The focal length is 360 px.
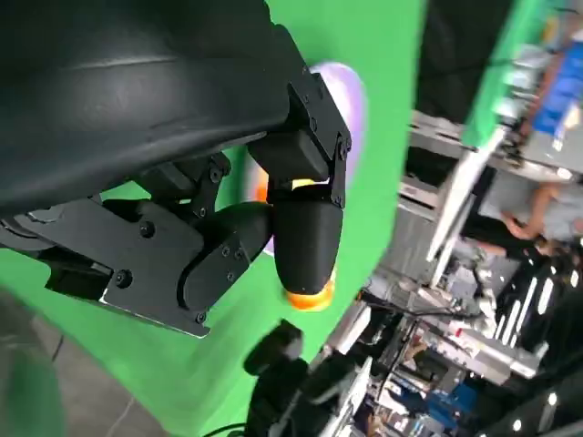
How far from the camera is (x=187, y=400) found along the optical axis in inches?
14.61

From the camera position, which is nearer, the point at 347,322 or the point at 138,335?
the point at 138,335

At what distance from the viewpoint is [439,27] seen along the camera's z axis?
892 mm

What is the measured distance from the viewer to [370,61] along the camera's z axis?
41.8cm

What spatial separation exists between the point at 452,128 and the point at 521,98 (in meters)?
0.196

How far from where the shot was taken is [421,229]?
3.041 metres

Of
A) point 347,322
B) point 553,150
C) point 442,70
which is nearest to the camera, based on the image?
point 442,70

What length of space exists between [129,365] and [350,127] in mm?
320

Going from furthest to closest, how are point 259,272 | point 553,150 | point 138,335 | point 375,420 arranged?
point 375,420
point 553,150
point 259,272
point 138,335

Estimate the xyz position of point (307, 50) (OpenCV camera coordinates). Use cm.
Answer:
(1.0, -14.8, 31.0)

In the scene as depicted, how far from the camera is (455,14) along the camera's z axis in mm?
850

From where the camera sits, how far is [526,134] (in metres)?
1.210

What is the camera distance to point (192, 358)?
34.8 centimetres

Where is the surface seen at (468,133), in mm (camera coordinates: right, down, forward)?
(498, -252, 1032)

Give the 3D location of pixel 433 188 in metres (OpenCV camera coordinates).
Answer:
(0.537, -0.126, 1.410)

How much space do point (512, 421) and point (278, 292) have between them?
454.7 centimetres

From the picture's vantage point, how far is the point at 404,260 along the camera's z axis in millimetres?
3213

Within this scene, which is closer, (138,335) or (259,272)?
(138,335)

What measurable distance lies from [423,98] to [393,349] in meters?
2.464

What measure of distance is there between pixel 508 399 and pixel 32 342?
4.727 meters

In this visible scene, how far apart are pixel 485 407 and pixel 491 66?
4224 mm

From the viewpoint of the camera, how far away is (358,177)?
0.529 m

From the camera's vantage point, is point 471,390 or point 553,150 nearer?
point 553,150
